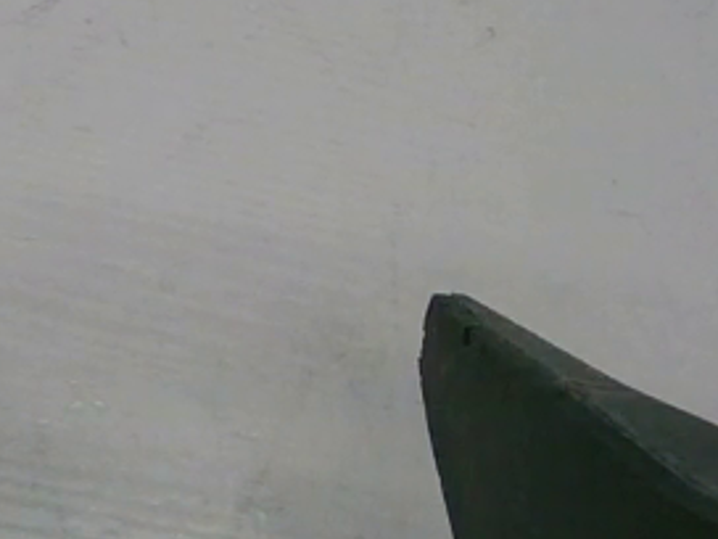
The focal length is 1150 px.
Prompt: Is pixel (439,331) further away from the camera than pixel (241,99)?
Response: no

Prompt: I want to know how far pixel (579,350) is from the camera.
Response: 9.3 inches

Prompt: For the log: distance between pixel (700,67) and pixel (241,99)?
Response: 4.1 inches

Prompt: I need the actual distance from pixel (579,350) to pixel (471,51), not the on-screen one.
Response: 2.8 inches

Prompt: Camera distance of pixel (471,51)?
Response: 10.3 inches

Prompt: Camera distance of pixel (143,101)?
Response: 9.4 inches

